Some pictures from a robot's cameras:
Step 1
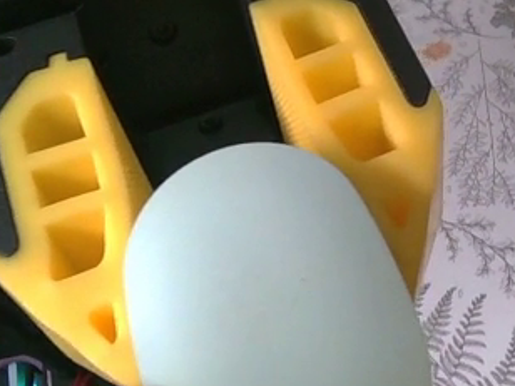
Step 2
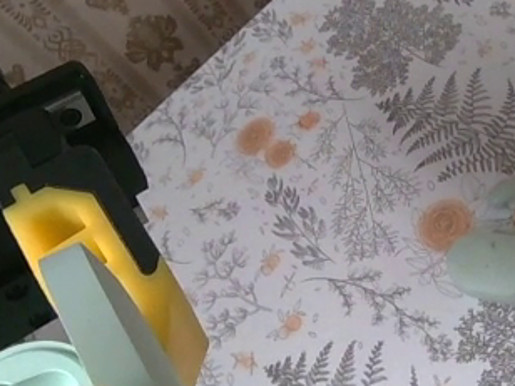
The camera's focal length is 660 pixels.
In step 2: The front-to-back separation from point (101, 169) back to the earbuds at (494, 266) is 22 cm.
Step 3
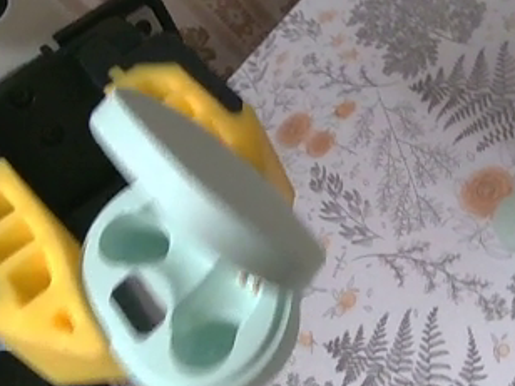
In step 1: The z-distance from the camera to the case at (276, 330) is 9 cm.
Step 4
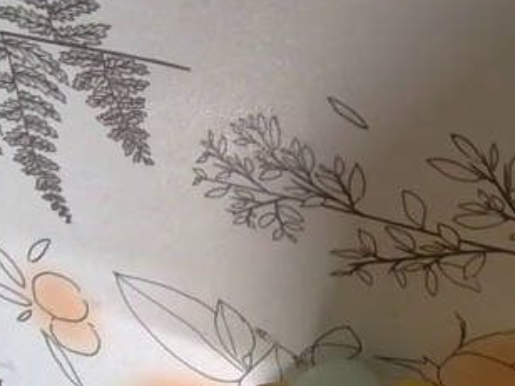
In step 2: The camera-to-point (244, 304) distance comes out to 51 cm.
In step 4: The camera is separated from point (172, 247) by 10 cm.
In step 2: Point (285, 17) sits 68 cm from the camera.
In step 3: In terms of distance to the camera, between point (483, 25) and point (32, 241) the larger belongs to point (483, 25).
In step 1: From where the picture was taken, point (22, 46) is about 13 cm away.
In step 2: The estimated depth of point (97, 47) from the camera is 73 cm.
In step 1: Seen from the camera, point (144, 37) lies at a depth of 15 cm.
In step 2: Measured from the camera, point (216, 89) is 67 cm away.
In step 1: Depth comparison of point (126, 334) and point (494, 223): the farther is point (494, 223).
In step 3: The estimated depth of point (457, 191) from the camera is 47 cm.
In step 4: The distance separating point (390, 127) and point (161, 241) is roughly 4 cm.
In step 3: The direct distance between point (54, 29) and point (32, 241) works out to 8 cm.
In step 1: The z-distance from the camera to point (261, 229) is 10 cm.
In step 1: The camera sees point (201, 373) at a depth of 9 cm.
